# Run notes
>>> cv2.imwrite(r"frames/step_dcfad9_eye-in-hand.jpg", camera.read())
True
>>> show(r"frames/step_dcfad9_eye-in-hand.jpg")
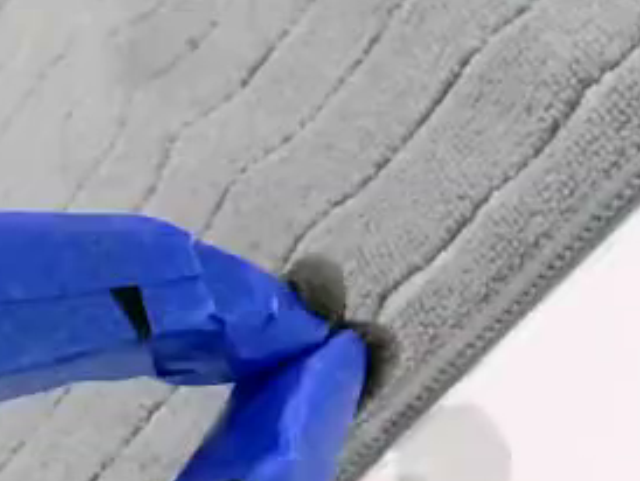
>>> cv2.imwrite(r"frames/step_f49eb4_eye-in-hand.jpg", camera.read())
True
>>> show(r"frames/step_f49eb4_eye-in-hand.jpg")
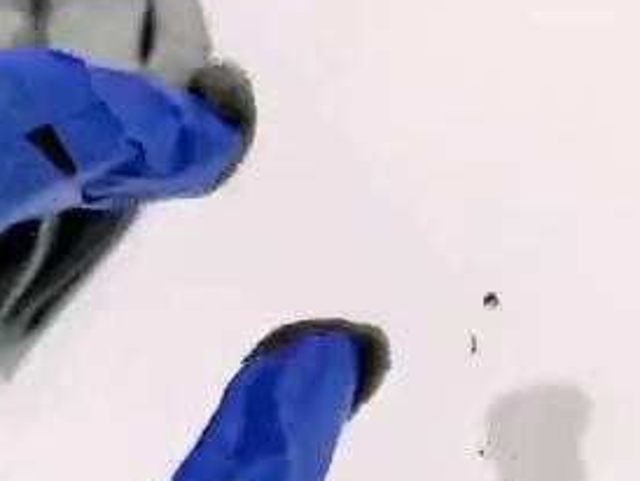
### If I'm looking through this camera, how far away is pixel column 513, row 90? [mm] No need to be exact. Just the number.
203

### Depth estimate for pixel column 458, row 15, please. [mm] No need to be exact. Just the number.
226

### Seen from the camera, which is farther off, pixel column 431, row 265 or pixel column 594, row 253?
pixel column 431, row 265

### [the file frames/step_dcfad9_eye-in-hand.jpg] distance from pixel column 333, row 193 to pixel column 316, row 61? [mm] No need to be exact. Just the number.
32

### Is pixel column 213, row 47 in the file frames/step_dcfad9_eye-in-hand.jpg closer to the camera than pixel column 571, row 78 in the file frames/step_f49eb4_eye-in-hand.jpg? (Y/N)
N

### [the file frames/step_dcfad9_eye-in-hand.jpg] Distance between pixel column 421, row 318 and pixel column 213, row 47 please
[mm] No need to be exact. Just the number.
102

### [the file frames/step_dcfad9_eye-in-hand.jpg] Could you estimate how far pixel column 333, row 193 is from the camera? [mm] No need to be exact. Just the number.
193

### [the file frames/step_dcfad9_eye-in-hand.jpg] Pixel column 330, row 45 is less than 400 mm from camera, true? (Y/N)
Y

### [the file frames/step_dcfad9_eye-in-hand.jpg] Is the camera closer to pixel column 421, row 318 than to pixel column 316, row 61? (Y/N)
Y

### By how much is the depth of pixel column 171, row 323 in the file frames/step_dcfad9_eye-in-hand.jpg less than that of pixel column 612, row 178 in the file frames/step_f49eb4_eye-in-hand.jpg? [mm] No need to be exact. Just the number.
70

